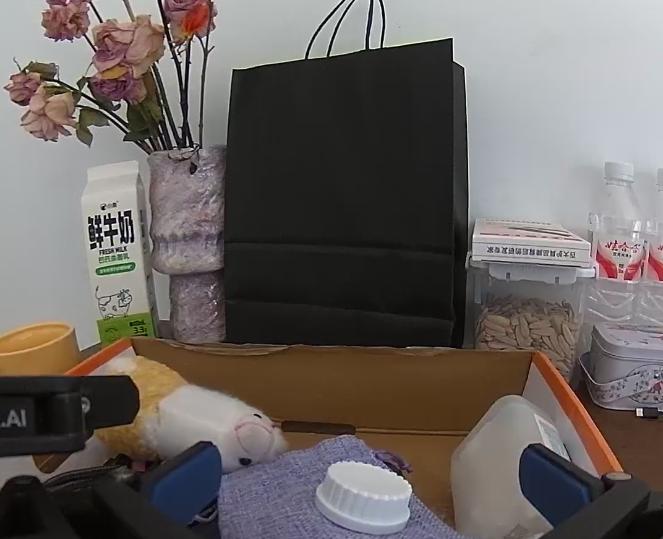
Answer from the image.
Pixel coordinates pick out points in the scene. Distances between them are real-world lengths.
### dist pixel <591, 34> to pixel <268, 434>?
~52 centimeters

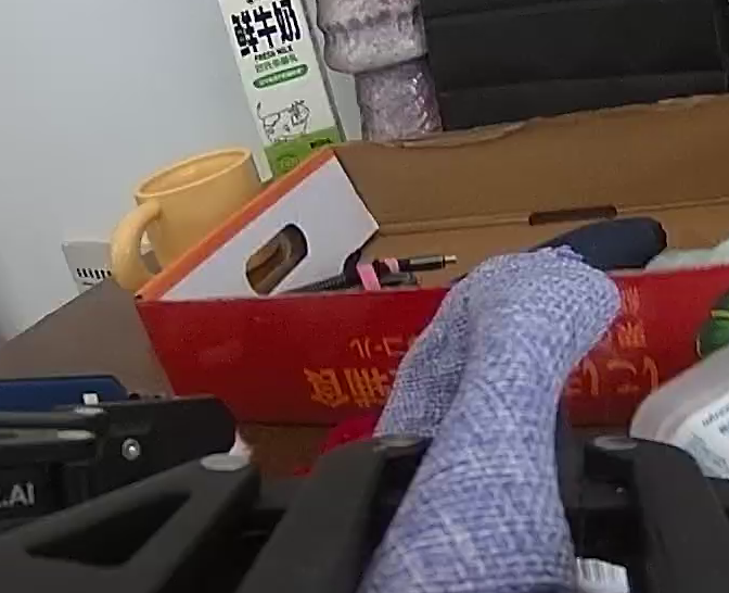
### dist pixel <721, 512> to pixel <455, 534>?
~3 centimeters

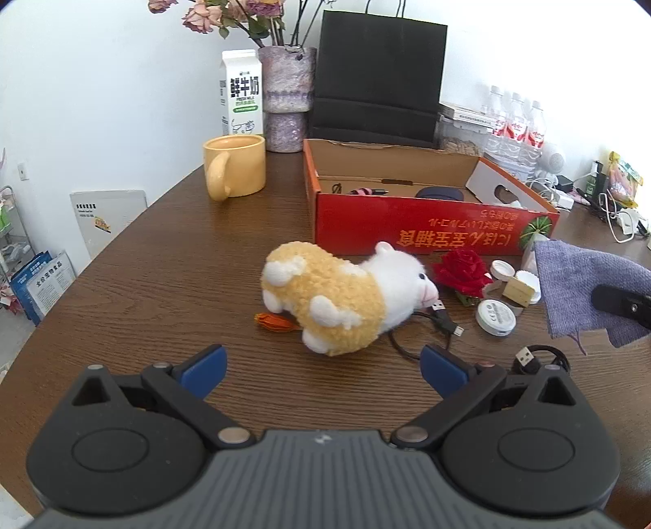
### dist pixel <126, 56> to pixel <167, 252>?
~76 centimeters

